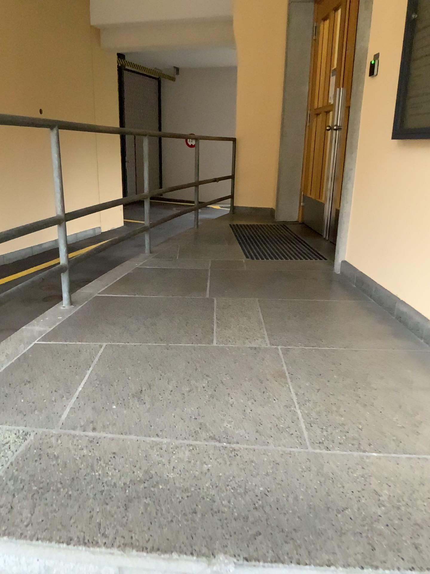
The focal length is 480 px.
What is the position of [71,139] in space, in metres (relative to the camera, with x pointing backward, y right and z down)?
(-2.50, -0.75, -0.74)

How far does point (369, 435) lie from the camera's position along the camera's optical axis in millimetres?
1440

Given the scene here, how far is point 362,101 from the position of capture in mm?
3004

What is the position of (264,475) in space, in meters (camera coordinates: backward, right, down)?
(-1.26, 0.13, 0.51)

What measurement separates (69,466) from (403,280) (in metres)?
1.86

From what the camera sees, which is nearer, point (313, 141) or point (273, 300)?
point (273, 300)

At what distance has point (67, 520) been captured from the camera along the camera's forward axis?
43.3 inches

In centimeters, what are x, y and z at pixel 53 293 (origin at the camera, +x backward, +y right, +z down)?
(-222, -75, 6)

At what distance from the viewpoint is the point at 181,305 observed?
258 centimetres

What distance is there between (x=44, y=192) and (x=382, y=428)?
174 centimetres

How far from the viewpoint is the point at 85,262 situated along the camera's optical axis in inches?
104

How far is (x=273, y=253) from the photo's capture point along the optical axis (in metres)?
3.85

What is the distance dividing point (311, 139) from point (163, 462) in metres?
4.13

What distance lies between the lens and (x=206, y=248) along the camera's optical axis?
3975 millimetres

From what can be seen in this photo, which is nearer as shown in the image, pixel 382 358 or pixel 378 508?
pixel 378 508

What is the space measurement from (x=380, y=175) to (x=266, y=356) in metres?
1.40

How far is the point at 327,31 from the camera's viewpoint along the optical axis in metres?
4.36

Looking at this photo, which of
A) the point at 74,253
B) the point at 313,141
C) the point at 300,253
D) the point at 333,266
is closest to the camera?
the point at 74,253

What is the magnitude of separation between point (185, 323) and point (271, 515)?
1.28m

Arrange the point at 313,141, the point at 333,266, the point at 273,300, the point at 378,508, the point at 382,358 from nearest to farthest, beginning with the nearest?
1. the point at 378,508
2. the point at 382,358
3. the point at 273,300
4. the point at 333,266
5. the point at 313,141

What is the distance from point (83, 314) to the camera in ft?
7.88

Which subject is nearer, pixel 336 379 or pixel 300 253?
pixel 336 379

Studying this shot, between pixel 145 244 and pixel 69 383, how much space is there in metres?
2.00
